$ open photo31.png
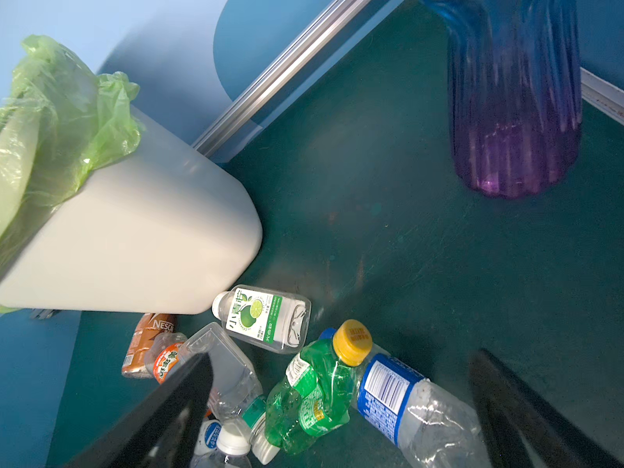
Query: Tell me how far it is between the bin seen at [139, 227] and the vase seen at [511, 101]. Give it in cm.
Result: ~35.9cm
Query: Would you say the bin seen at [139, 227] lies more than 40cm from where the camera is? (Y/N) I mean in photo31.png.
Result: N
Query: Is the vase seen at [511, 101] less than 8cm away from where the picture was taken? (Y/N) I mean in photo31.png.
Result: N
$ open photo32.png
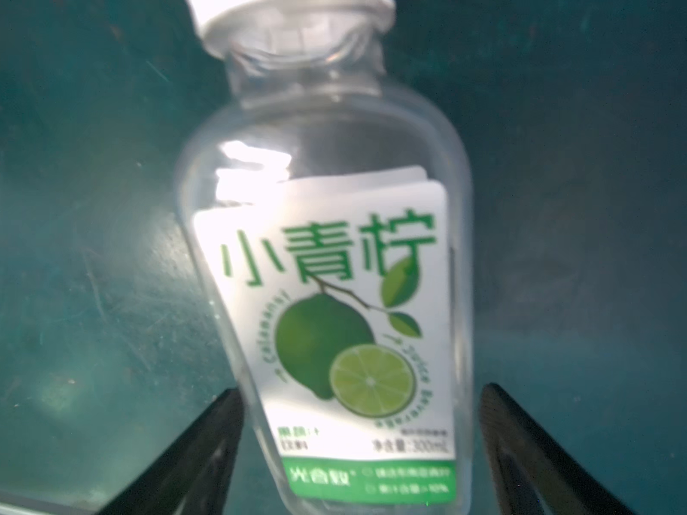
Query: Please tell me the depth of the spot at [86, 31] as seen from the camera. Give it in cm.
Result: ~8.8cm
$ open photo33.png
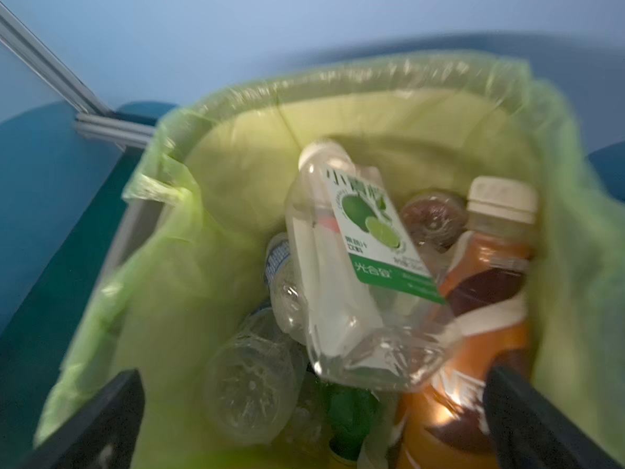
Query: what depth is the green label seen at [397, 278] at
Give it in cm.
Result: ~18.9cm
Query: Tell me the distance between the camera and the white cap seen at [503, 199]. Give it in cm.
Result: ~17.5cm
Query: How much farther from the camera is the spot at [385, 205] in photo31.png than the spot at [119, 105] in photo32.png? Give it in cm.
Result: 23.8cm
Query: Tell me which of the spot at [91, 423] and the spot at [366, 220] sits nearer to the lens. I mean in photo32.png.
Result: the spot at [366, 220]
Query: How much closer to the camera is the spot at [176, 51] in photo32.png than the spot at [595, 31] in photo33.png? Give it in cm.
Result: 14.9cm
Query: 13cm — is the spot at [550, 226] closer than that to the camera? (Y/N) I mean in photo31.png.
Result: N
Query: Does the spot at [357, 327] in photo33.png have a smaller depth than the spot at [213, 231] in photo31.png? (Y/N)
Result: Y
